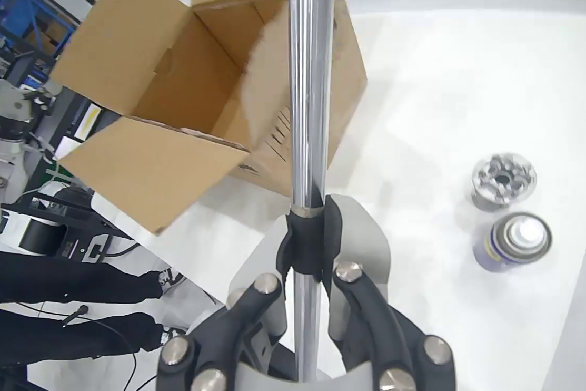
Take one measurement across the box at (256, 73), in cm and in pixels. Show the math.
Physical span ≈ 47.0 cm
Endpoints: (68, 87), (363, 66)
Span in the image = √((363 − 68)² + (87 − 66)²) = 296 px
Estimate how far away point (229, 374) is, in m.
0.061
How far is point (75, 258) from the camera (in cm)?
141.9
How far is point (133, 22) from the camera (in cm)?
39.9
